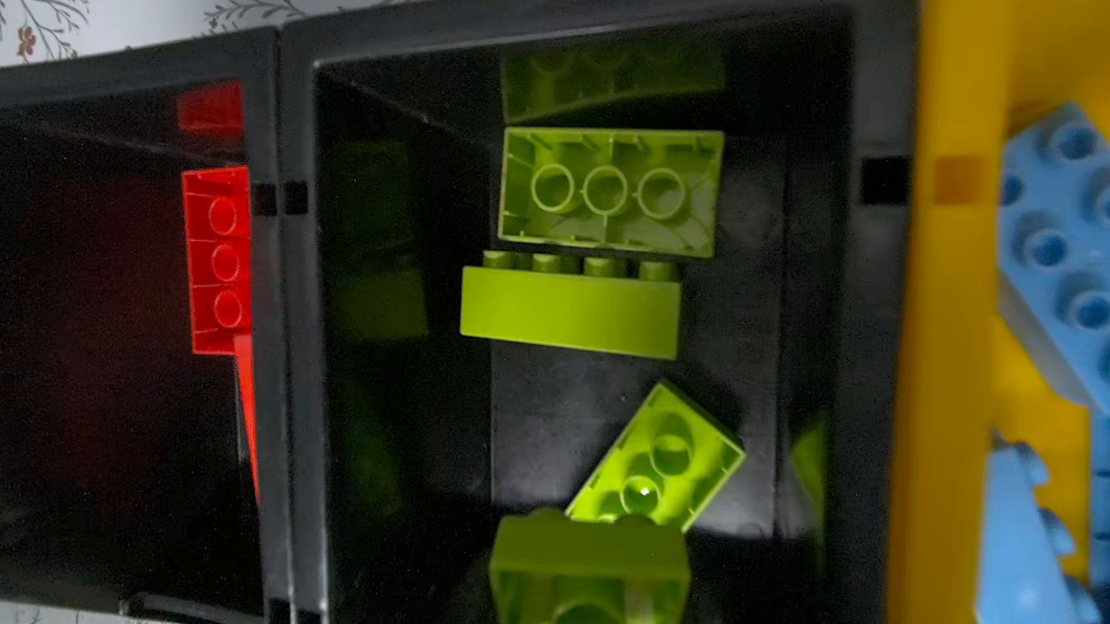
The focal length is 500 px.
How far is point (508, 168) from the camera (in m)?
0.148
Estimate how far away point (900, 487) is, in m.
0.078
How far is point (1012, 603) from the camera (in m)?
0.113
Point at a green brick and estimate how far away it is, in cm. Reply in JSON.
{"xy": [614, 188], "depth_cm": 14.4}
